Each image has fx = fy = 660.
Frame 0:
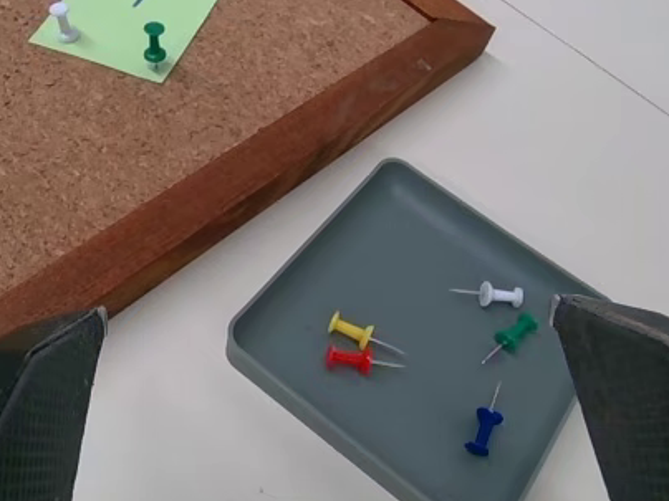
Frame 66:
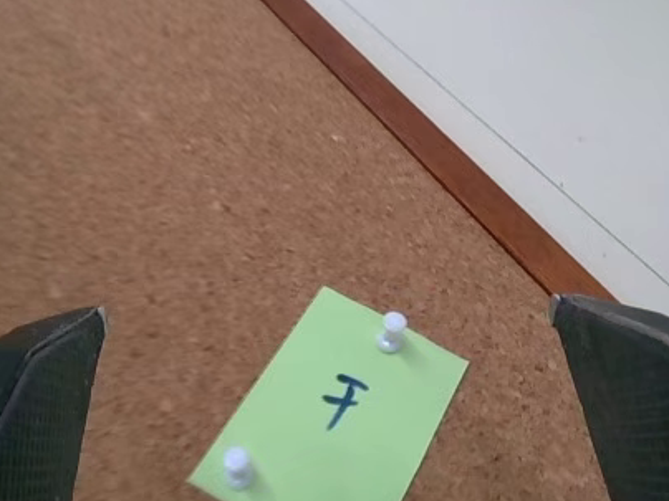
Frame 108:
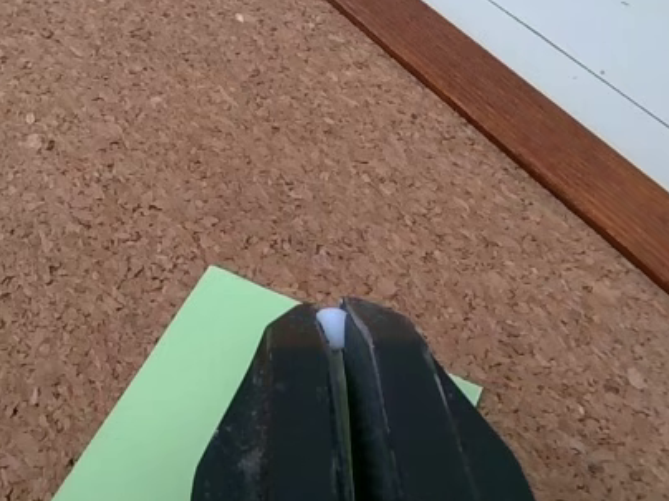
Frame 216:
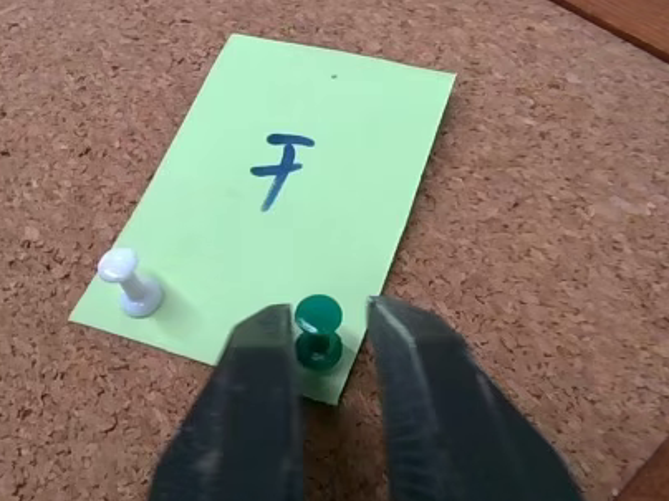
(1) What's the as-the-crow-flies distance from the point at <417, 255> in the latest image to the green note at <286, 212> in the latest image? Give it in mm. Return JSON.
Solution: {"estimate_mm": 26}
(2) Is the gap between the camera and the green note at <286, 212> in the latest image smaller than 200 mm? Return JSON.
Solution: {"estimate": true}
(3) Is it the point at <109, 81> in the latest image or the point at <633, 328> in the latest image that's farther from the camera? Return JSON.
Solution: {"estimate": "point at <109, 81> in the latest image"}
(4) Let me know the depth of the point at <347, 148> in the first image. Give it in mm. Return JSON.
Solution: {"estimate_mm": 232}
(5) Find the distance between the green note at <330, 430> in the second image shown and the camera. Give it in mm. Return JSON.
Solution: {"estimate_mm": 183}
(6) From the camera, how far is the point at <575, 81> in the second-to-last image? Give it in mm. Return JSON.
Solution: {"estimate_mm": 168}
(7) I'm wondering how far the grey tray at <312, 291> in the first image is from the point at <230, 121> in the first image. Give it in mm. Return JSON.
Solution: {"estimate_mm": 66}
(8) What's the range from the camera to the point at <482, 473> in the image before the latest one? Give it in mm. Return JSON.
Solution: {"estimate_mm": 66}
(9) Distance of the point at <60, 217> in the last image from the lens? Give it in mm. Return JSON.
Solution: {"estimate_mm": 124}
